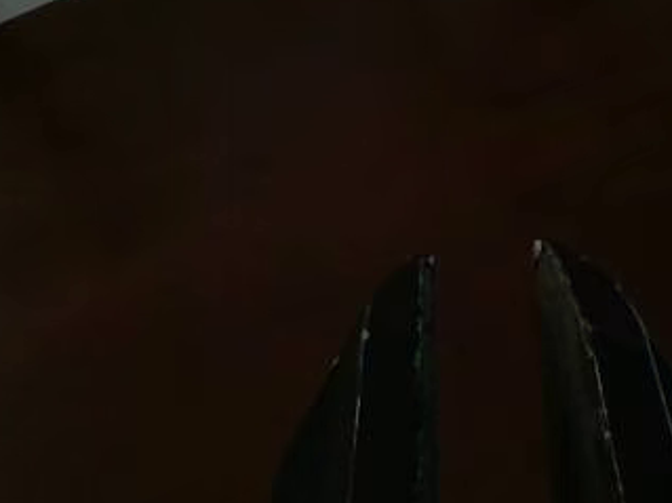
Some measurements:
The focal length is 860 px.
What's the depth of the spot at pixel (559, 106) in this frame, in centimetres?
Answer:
I'd say 30.9 centimetres.
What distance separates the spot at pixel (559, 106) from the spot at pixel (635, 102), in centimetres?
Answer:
About 2.8 centimetres apart.
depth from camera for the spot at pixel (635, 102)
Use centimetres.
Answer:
Its depth is about 29.6 centimetres.
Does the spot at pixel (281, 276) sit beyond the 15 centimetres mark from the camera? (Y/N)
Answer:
Y
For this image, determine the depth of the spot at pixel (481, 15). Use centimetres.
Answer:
36.7 centimetres, roughly.
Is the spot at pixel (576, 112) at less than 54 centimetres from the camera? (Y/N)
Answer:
Y
